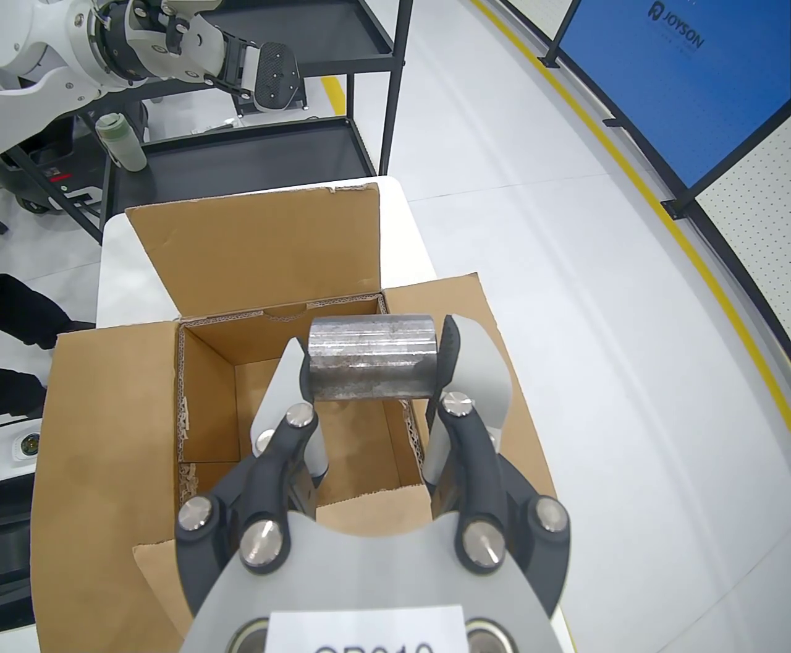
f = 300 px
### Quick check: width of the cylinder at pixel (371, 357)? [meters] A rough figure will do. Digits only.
0.03

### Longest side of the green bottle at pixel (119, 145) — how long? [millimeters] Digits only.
165

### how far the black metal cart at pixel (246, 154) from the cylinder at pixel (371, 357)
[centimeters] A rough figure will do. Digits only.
104

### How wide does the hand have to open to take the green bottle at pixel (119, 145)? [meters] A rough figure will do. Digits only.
0.09

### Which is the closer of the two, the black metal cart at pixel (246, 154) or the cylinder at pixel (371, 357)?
cylinder

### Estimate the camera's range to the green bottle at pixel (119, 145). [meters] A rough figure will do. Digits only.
0.76

